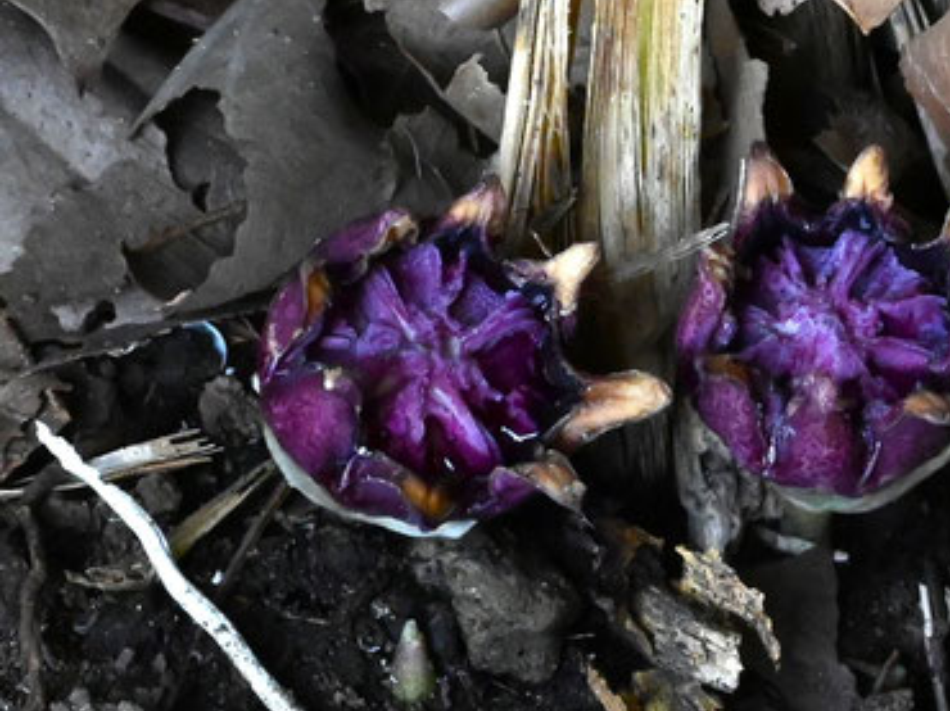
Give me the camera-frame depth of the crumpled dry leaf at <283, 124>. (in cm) Roughly 20.6 centimeters from the viewpoint.
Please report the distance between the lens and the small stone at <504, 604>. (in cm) Close to 19.6 centimeters.
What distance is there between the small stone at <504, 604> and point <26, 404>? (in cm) They're about 3.8 centimeters apart.
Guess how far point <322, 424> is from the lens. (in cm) It's roughly 18.4 centimeters from the lens.
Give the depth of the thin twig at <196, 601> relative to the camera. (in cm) Roughly 19.6 centimeters.
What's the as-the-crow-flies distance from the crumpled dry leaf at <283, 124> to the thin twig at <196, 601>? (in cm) About 3.7 centimeters.
